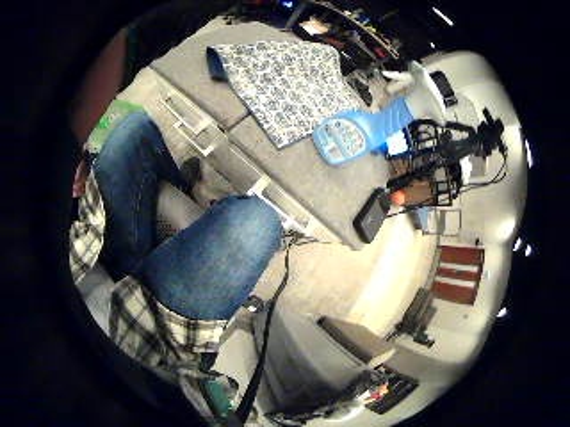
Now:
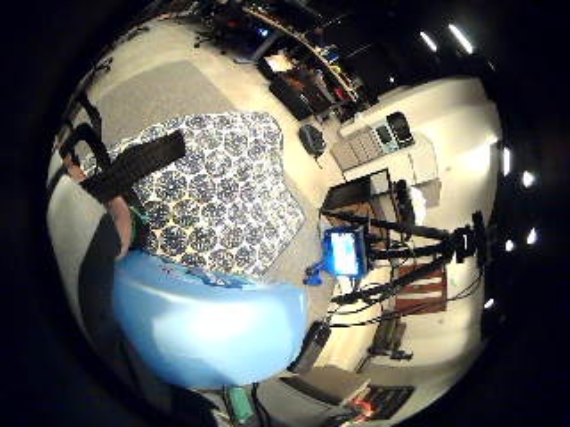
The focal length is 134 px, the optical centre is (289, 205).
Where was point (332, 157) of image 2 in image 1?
[381, 110]
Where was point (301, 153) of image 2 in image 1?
[351, 103]
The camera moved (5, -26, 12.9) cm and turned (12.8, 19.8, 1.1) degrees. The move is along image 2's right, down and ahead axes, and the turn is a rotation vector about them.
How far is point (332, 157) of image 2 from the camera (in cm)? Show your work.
Same point in image 1: (381, 110)
Lens distortion: too large to triangulate
Estimated depth ≈ 181.6 cm
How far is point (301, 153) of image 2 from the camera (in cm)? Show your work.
Same point in image 1: (351, 103)
Lens distortion: too large to triangulate
Estimated depth ≈ 133.8 cm
